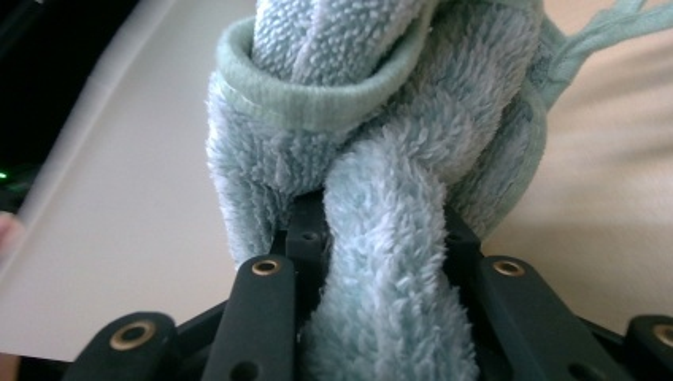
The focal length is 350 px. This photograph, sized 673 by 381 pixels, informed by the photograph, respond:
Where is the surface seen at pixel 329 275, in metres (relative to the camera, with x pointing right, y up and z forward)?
(-0.001, -0.018, 0.073)

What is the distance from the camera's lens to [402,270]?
6.5cm

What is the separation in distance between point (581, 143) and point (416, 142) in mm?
113

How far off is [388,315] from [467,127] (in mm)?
46

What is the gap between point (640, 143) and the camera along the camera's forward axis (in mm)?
131

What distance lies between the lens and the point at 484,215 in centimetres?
10.7

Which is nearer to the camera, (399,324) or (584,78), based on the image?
(399,324)

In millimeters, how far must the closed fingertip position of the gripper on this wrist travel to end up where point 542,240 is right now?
82

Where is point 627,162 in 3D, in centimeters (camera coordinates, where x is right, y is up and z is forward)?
(11.2, 1.0, 13.1)

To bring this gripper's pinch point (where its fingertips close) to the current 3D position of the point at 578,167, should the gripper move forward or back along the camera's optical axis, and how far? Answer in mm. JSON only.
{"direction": "forward", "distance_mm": 31}

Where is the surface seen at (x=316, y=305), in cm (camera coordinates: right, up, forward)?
(-0.4, -2.6, 7.7)

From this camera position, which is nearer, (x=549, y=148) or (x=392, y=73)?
(x=392, y=73)

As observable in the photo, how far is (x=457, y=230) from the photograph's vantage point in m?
0.081

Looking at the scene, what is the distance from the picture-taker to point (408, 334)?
0.061 m

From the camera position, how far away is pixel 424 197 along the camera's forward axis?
7.2 centimetres

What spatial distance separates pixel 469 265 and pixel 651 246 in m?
0.085

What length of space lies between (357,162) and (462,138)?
2.5cm

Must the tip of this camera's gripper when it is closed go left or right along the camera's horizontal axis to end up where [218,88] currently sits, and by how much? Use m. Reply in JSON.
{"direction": "left", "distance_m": 0.033}

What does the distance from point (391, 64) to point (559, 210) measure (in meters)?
0.112

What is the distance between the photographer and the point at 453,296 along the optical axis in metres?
0.070

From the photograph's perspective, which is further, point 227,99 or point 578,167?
point 578,167

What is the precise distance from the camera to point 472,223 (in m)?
0.110

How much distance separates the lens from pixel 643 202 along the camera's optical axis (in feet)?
0.400

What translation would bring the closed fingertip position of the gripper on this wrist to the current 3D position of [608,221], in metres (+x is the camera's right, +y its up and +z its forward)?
(0.092, -0.005, 0.014)
